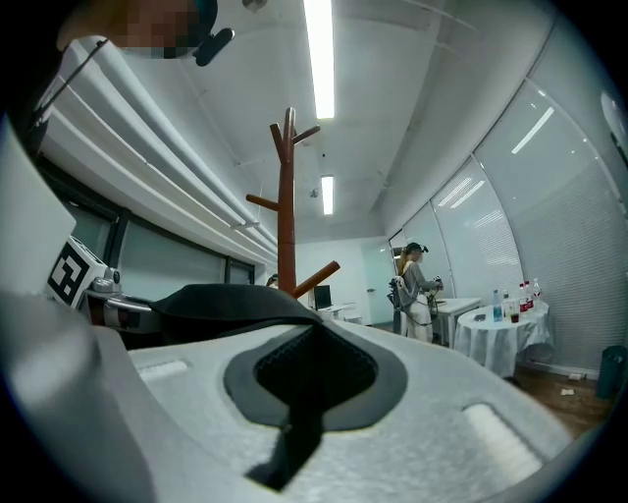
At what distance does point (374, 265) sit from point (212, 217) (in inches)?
159.14

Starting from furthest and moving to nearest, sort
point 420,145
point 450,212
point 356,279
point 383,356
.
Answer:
point 356,279, point 420,145, point 450,212, point 383,356

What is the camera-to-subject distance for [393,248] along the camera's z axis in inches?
163.23

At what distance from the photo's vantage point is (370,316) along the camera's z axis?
3.80 m

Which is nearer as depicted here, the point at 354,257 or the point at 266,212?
the point at 266,212

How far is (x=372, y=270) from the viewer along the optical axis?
413.7 cm

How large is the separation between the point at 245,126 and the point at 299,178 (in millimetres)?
1531

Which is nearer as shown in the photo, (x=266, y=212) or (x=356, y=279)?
(x=266, y=212)

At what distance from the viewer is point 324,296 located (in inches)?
126.20

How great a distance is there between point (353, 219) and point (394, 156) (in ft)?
7.65

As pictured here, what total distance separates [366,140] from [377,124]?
1.208ft

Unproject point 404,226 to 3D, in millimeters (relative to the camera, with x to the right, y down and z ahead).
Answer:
(2150, -554, 3260)

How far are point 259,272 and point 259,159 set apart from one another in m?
2.38

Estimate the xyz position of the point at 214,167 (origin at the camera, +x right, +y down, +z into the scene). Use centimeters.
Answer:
(-143.0, -115.4, 169.9)

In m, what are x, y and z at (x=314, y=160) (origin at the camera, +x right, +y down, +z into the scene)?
(-0.027, -1.717, 2.624)

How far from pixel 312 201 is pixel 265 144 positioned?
204.6cm

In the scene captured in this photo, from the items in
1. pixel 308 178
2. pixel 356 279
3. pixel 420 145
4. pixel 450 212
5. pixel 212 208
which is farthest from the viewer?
pixel 356 279

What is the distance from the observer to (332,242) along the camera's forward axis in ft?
14.82

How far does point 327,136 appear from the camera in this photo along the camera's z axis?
2.15 m

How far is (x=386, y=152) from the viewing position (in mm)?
2496

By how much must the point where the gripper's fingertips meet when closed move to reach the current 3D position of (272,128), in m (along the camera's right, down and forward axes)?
(-0.085, -0.308, 0.148)

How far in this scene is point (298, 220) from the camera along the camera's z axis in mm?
4833

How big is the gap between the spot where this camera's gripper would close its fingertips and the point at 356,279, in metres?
4.26

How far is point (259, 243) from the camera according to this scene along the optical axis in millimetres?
2539

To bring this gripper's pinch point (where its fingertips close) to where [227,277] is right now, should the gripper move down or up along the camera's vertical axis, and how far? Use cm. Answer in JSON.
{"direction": "down", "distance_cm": 43.7}

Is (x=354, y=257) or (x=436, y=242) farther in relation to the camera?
(x=354, y=257)

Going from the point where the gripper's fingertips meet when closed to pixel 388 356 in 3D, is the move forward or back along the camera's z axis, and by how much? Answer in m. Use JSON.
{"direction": "back", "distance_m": 0.036}
